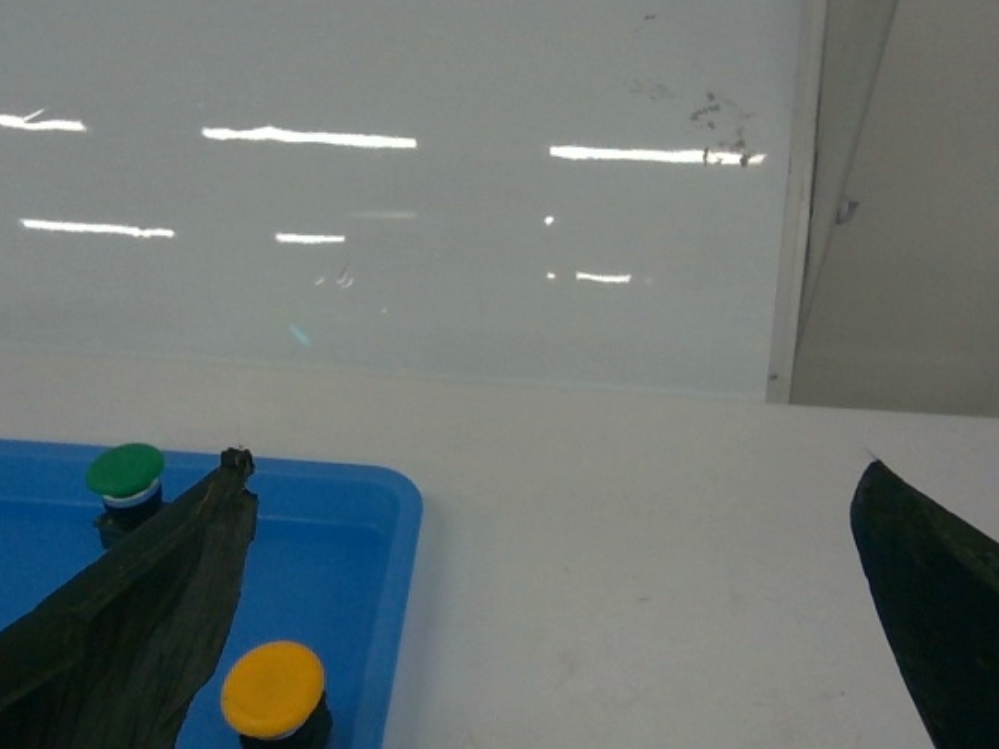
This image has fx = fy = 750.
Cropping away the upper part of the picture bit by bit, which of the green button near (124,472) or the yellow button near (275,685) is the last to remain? the yellow button
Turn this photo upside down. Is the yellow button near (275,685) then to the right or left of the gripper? right
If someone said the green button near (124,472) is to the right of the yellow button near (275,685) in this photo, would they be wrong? yes
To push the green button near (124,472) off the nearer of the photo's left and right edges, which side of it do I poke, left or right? right
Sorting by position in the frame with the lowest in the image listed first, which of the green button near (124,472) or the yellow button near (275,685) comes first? the yellow button
